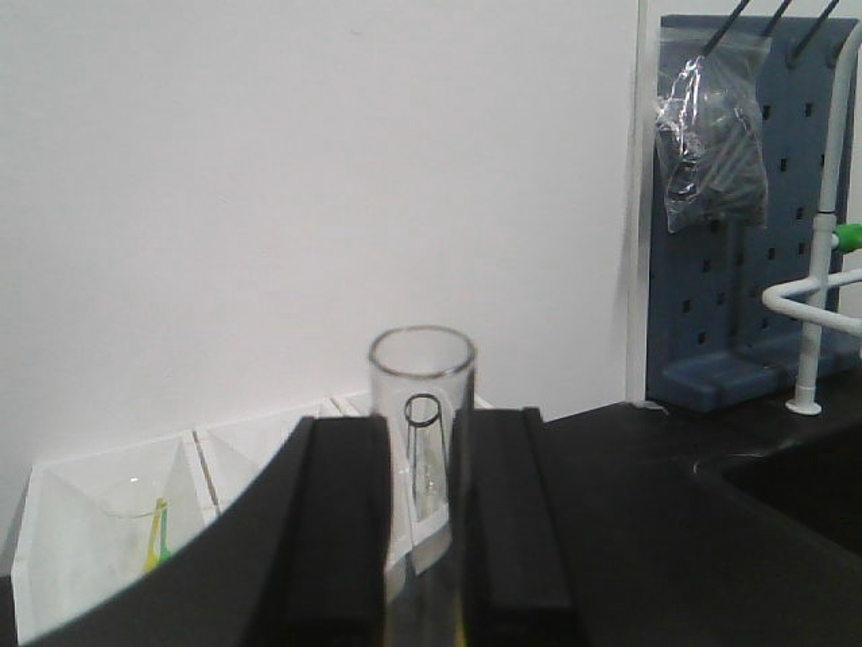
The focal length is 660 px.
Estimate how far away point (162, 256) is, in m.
0.683
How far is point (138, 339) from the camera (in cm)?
69.0
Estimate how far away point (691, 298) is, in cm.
99.5
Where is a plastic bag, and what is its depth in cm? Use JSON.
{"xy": [707, 121], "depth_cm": 87.8}
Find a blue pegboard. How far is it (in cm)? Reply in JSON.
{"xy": [719, 351], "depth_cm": 104.6}
